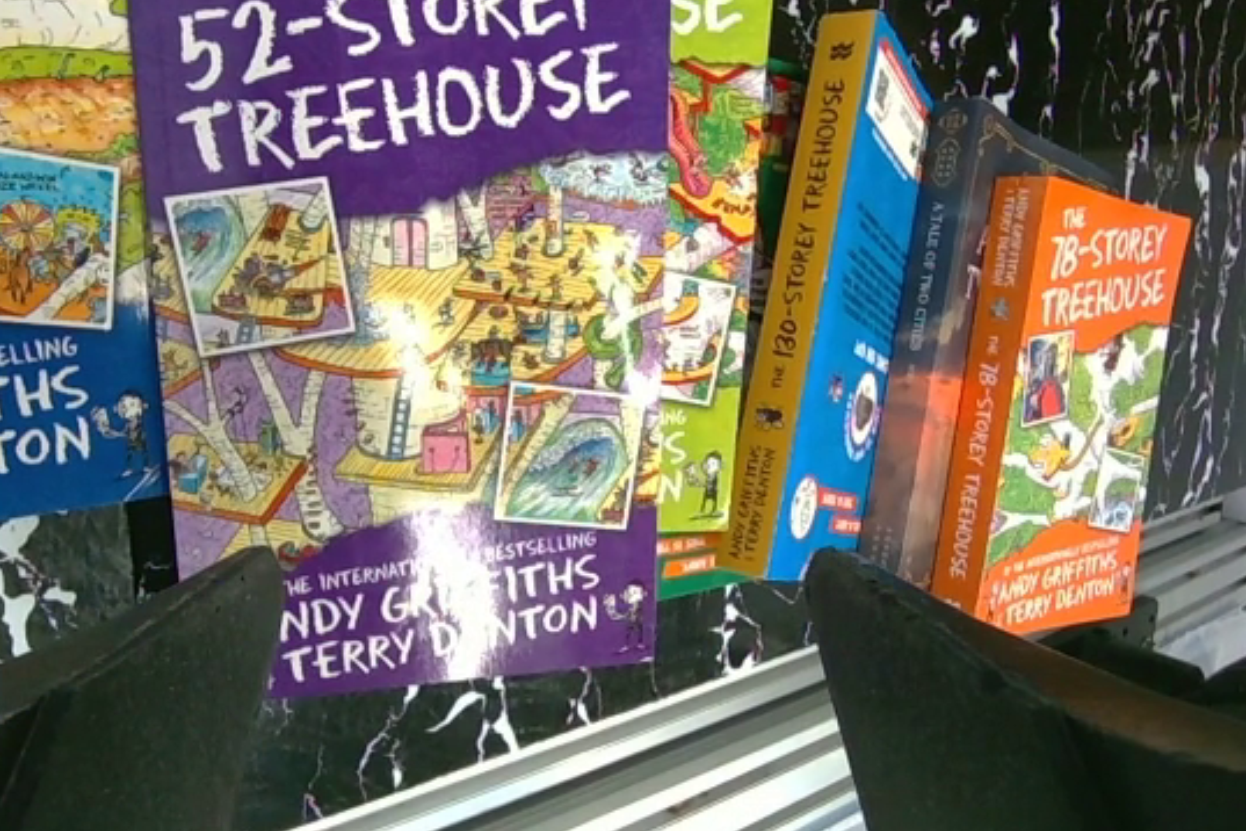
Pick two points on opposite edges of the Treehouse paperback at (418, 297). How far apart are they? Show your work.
Actual size ≈ 12.9 cm
Opposite edges: (156, 297), (664, 297)
Apparent size = 664 - 156 = 508 px
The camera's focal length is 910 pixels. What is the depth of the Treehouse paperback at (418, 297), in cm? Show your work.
Depth = focal length * actual size / apparent size = 910 * 12.9 / 508 = 23.1 cm
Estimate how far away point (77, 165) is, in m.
0.204
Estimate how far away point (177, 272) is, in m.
0.216
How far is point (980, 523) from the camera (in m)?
0.383
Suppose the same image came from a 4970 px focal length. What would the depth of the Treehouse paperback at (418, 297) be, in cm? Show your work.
Depth = focal length * actual size / apparent size = 4970 * 12.9 / 508 = 126.2 cm
